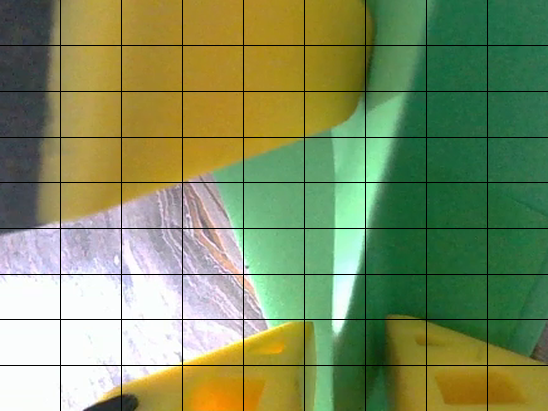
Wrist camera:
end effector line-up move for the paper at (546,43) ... right 1.1in, up 2.2in
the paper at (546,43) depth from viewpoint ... 2.9in
